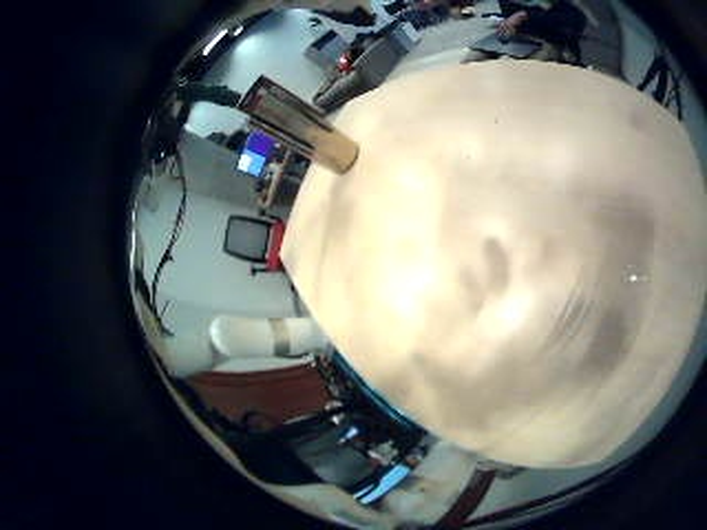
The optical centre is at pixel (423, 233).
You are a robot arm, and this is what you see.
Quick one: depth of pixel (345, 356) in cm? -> about 27.7 centimeters
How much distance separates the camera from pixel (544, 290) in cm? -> about 15.9 centimeters
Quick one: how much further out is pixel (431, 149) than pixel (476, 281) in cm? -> about 8.4 centimeters
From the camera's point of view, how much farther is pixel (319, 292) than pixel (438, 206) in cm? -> about 10.8 centimeters
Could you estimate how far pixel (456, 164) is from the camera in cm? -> about 25.3 centimeters
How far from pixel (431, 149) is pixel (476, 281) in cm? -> about 23.8 centimeters
